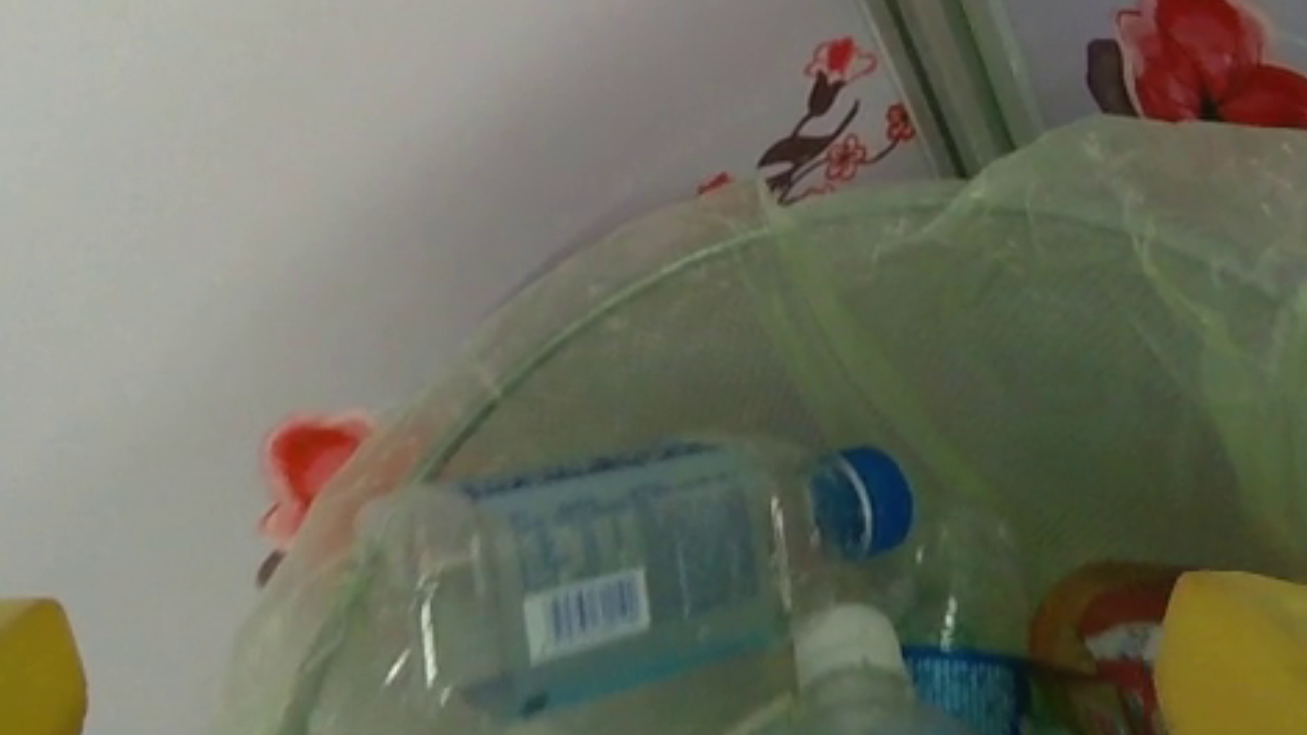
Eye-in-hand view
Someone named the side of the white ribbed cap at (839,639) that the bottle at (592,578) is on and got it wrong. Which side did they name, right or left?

right

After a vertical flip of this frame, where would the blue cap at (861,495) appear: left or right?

right

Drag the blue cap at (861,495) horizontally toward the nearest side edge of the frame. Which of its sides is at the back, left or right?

left

